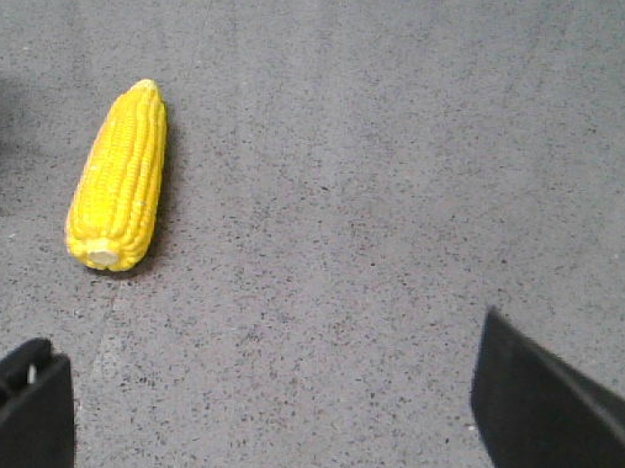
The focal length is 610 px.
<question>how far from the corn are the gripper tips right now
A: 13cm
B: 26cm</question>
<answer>B: 26cm</answer>
